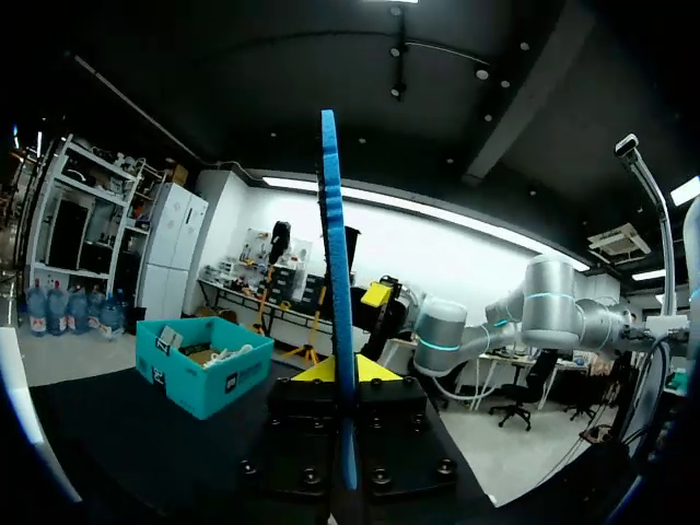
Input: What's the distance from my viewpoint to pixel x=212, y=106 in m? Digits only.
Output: 2.33
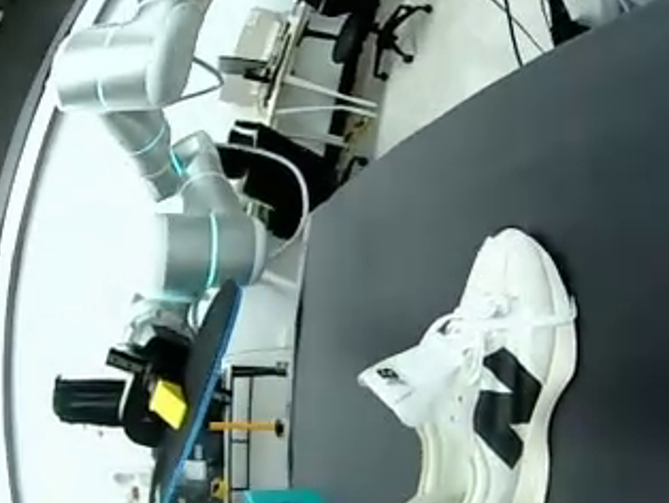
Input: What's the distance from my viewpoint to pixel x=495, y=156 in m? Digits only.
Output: 0.51
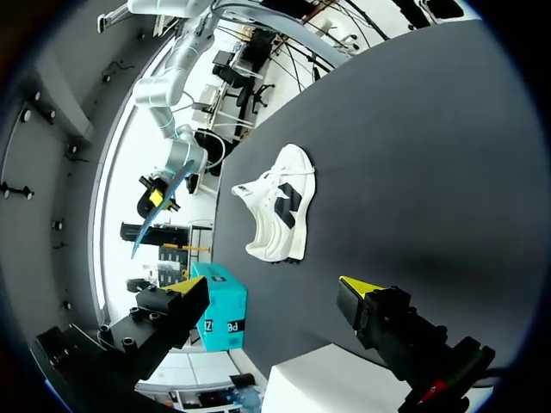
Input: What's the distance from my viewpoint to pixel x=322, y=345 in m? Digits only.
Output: 0.30
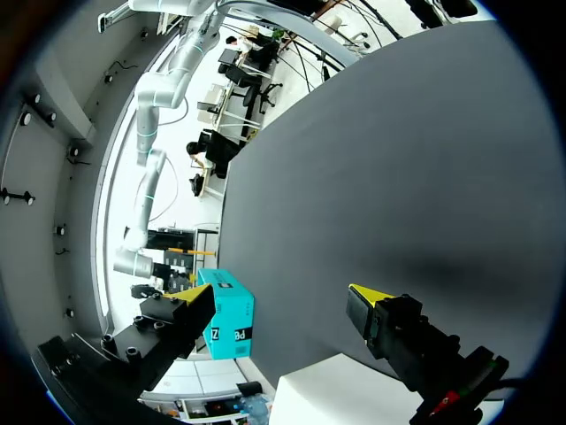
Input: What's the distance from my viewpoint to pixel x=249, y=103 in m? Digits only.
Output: 2.63
